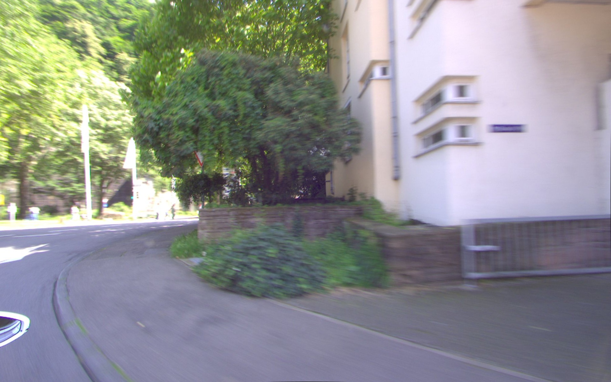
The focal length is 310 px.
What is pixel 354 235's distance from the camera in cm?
666

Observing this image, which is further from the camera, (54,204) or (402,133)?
(54,204)

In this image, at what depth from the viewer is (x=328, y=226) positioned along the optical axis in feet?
26.2

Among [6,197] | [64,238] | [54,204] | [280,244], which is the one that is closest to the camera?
[280,244]

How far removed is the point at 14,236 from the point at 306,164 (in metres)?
12.7

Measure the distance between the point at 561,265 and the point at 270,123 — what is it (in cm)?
601

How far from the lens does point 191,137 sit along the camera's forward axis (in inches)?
307

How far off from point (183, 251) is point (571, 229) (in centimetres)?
728

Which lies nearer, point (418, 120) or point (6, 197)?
point (418, 120)

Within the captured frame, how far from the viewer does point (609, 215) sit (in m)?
5.91

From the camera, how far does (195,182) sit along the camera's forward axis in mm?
10022

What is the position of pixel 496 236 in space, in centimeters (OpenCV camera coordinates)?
(289, 58, 473)

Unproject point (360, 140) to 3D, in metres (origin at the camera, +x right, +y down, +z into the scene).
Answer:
(1.35, -1.34, 7.77)

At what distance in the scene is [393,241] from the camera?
4622 mm

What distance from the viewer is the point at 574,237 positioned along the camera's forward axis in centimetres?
484

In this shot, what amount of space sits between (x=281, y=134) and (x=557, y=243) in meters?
5.37

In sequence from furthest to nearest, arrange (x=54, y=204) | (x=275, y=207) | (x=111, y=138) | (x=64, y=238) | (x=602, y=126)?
(x=54, y=204)
(x=111, y=138)
(x=64, y=238)
(x=275, y=207)
(x=602, y=126)

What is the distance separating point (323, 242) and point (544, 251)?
12.9ft

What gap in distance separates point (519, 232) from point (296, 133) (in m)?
4.53

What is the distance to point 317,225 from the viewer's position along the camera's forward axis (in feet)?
26.2

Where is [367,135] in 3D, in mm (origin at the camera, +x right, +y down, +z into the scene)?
(1747, -1662, 8856)

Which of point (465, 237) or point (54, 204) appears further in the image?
point (54, 204)

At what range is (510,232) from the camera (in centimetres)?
477
